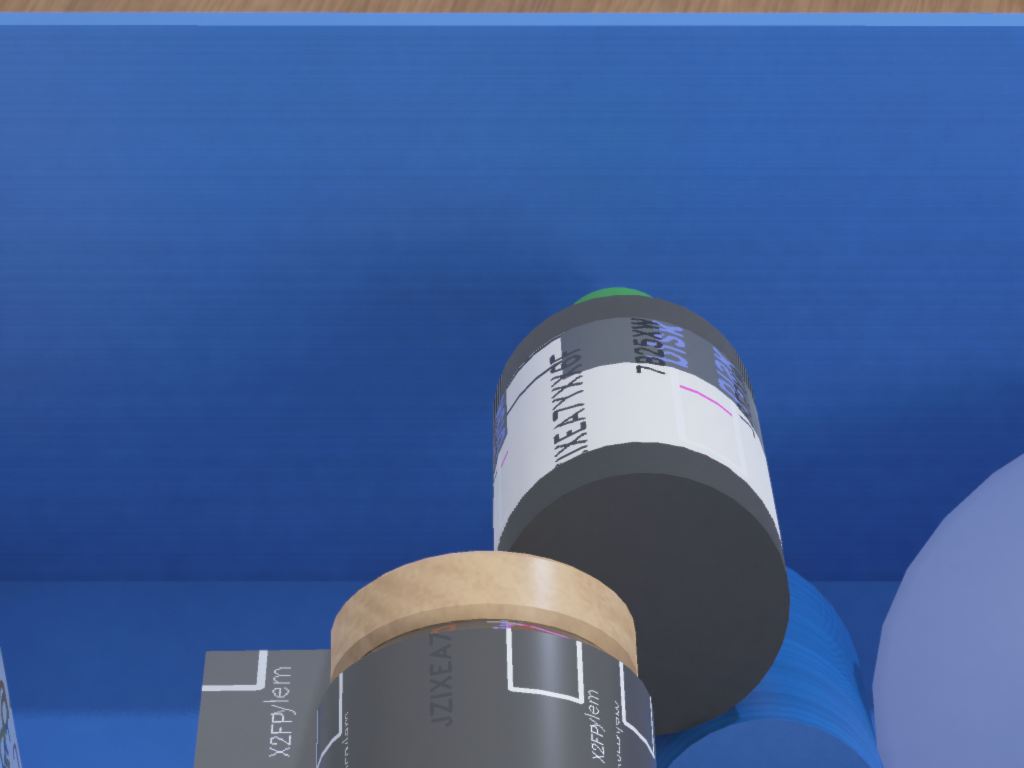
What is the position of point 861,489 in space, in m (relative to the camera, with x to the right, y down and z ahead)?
(0.091, 0.027, 0.897)

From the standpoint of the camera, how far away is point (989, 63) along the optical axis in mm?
826

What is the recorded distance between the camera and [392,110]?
0.832 metres

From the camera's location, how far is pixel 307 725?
2.465ft

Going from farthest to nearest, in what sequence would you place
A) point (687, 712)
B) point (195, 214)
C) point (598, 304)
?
point (195, 214)
point (598, 304)
point (687, 712)

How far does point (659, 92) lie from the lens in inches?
32.66

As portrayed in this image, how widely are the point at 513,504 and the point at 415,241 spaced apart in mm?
158

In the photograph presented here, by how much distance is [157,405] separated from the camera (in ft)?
2.891

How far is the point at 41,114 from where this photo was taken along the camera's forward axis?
0.832 metres

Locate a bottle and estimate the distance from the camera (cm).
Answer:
[648, 490], 68.9 cm

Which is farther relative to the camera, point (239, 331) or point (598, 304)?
point (239, 331)

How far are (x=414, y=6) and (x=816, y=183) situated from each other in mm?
1706

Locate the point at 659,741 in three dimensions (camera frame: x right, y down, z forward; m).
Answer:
(0.031, 0.074, 0.717)

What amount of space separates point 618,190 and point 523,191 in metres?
0.023

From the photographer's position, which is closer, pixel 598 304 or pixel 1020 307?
pixel 598 304

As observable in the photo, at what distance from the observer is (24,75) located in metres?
0.826

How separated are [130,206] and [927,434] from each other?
0.212 metres

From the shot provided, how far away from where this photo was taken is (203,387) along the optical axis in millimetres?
878
